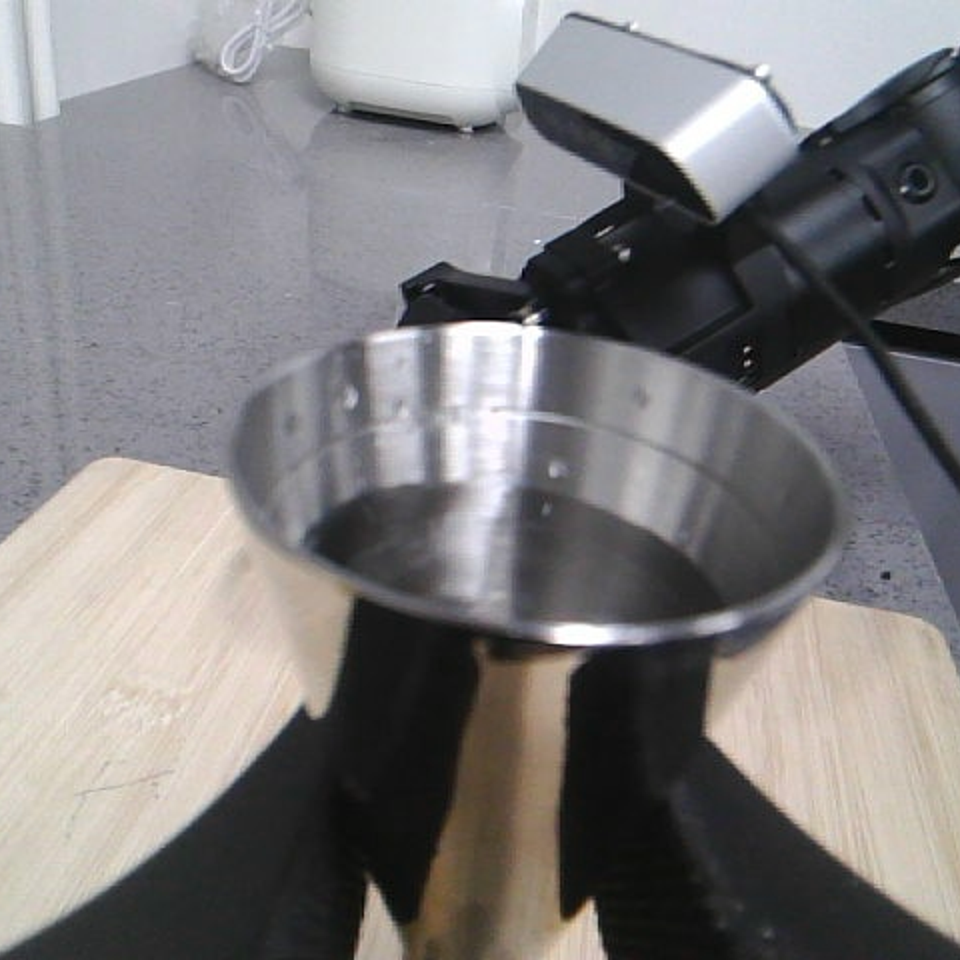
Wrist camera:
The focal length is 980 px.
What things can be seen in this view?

A shiny metal cup, black gripper fingers, a wooden board, a black robot arm with a silver device on it, a white appliance, a white cable and a grey speckled countertop.

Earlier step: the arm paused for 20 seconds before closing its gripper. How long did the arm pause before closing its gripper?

It paused for 20 seconds.

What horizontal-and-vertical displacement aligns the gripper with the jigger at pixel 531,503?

0.5 cm to the right and 2.9 cm up.

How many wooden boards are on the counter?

One board

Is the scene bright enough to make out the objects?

Yes, the scene is brightly lit and the objects are easy to make out.

